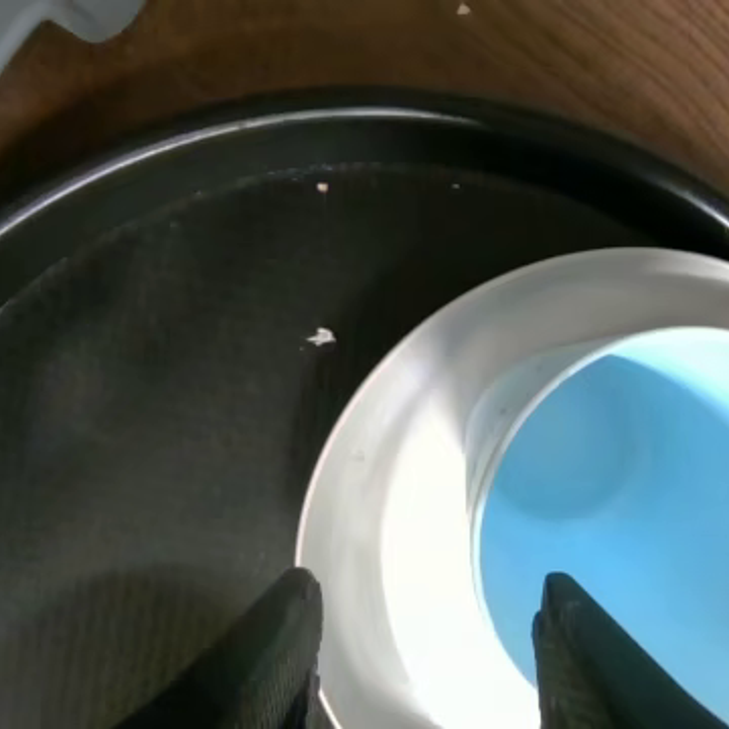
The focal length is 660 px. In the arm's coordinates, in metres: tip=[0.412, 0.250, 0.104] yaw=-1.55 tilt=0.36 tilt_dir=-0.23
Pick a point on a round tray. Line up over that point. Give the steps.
Round tray: at (86, 446)
Where the gripper would land: (393, 455)
Error right in the image ≈ -0.091 m
Error up in the image ≈ 0.002 m
Image right, in the arm's axes = (cos(yaw), sin(yaw)) = (cos(-1.55), sin(-1.55)) = (0.021, -1.000)
Image up, in the arm's axes = (-sin(yaw), cos(yaw)) = (1.000, 0.021)
Move = error right × image right + error up × image up = -0.091 × (0.021, -1.000) + 0.002 × (1.000, 0.021) = (0.000, 0.091) m
Target = tip + move = (0.412, 0.250) + (0.000, 0.091) = (0.412, 0.341) m
Distance to move = √(0.000² + 0.091²) = 0.091 m
Lined up before moving (within 0.02 m)? 0.091 ≥ 0.02, so no
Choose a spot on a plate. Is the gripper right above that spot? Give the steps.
Plate: at (387, 505)
Where the gripper would land: (393, 455)
Error right in the image ≈ -0.002 m
Error up in the image ≈ -0.016 m
Image right, in the arm's axes = (cos(yaw), sin(yaw)) = (cos(-1.55), sin(-1.55)) = (0.021, -1.000)
Image up, in the arm's axes = (-sin(yaw), cos(yaw)) = (1.000, 0.021)
Move = error right × image right + error up × image up = -0.002 × (0.021, -1.000) + (-0.016) × (1.000, 0.021) = (-0.016, 0.002) m
Target = tip + move = (0.412, 0.250) + (-0.016, 0.002) = (0.396, 0.252) m
Distance to move = √((-0.016)² + 0.002²) = 0.016 m
Lined up (within 0.02 m)? 0.016 < 0.02, so yes
